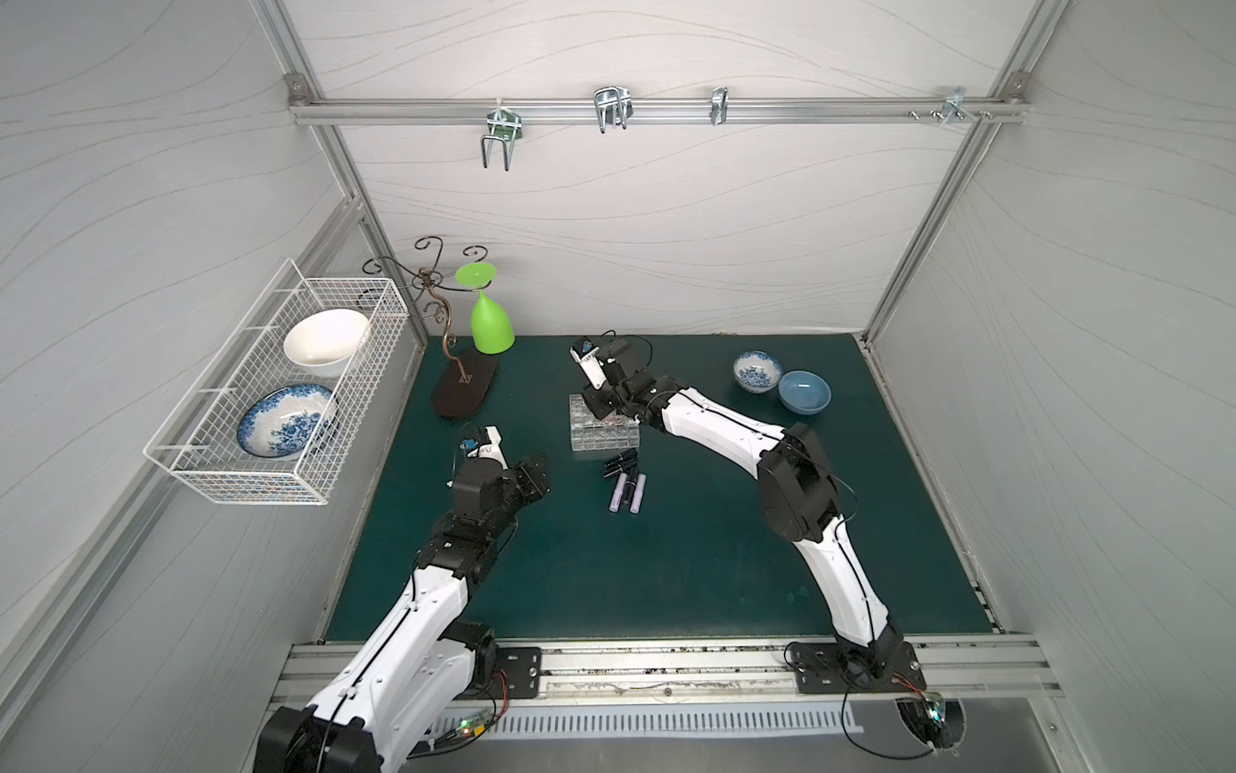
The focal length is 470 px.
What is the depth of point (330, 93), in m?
0.823
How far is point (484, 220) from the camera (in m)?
1.008
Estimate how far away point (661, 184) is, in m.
0.951
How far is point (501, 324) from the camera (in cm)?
94.4
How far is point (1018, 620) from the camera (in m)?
0.822
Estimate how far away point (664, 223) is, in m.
1.024
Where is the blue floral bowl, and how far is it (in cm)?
(757, 372), 114.4 cm
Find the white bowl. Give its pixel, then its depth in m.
(336, 335), 0.736 m
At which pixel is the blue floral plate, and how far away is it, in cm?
(283, 420), 65.7 cm
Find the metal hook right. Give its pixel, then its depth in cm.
(953, 103), 78.8 cm
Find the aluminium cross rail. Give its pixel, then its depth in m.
(1003, 107), 0.809 m
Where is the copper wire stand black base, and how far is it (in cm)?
(460, 390), 111.1 cm
